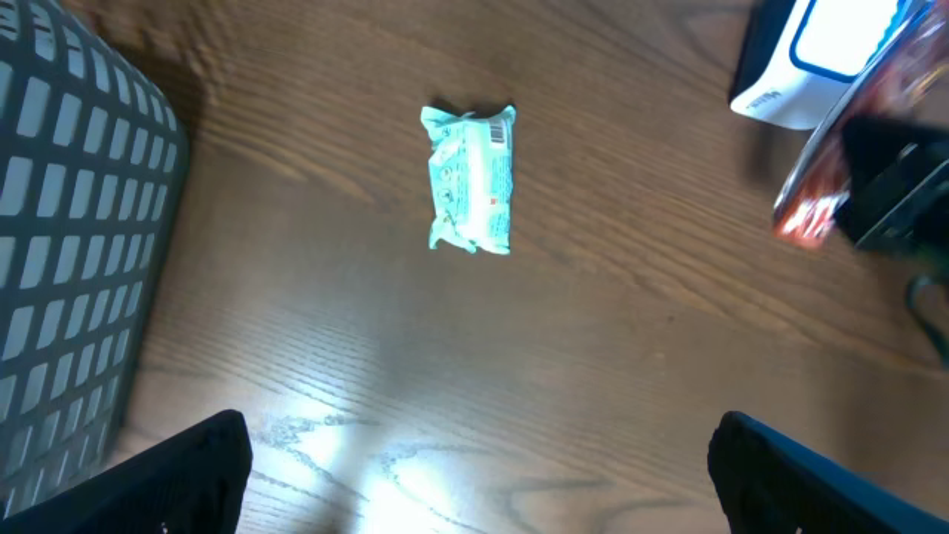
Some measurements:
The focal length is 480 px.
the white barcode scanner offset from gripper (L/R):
27 cm to the right
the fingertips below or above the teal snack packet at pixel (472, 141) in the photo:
below
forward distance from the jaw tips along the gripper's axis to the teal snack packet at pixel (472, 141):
32 cm
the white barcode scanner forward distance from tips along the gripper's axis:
34 cm
